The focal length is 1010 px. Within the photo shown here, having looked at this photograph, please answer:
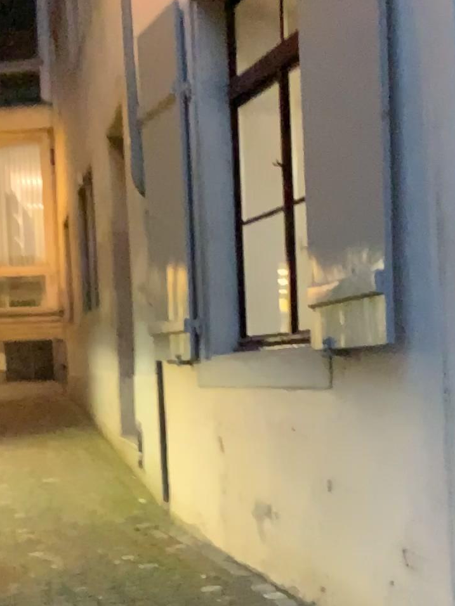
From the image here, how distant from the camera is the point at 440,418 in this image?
299 centimetres

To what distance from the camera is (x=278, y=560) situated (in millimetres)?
4274

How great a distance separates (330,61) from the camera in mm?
3609

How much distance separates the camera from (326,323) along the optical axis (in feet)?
11.6

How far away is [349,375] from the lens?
355cm

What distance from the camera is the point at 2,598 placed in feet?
13.6

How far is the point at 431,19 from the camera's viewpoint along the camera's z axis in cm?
304

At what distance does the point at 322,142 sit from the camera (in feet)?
12.1
